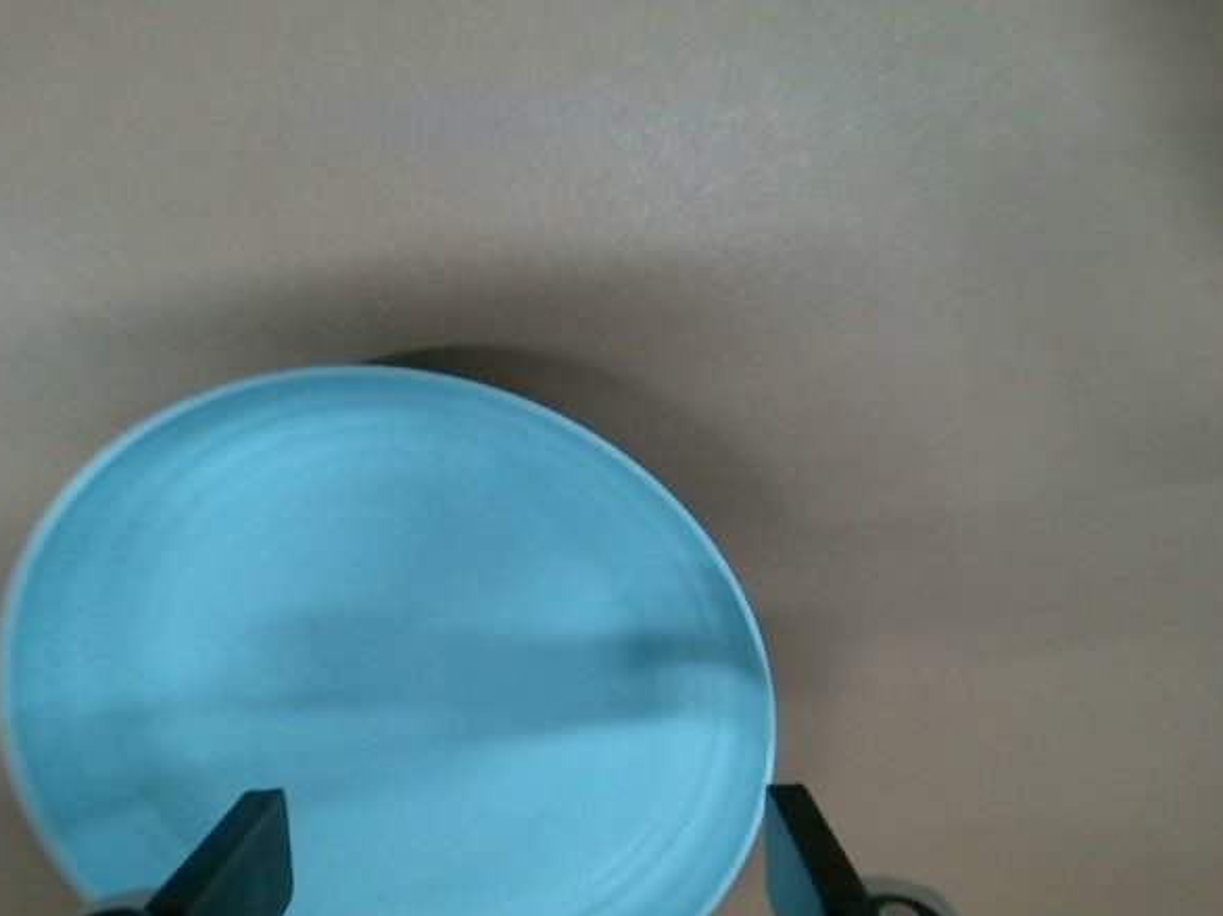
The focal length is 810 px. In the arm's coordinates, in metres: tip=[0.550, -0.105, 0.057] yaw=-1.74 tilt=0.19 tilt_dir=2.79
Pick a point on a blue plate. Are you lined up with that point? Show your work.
Blue plate: pixel (378, 666)
Going straight down, the gripper lands at: (549, 653)
Error right in the picture ≈ -0.047 m
Error up in the picture ≈ -0.004 m
Picture right, in the arm's axes = (cos(yaw), sin(yaw)) = (cos(-1.74), sin(-1.74)) = (-0.168, -0.986)
Picture up, in the arm's axes = (-sin(yaw), cos(yaw)) = (0.986, -0.168)
Move = error right · picture right + error up · picture up = -0.047 · (-0.168, -0.986) + (-0.004) · (0.986, -0.168) = (0.004, 0.047) m
New position = tip + move = (0.550, -0.105) + (0.004, 0.047) = (0.554, -0.058) m
Distance to move = √(0.004² + 0.047²) = 0.047 m
Lined up (within 0.02 m)? 0.047 ≥ 0.02, so no
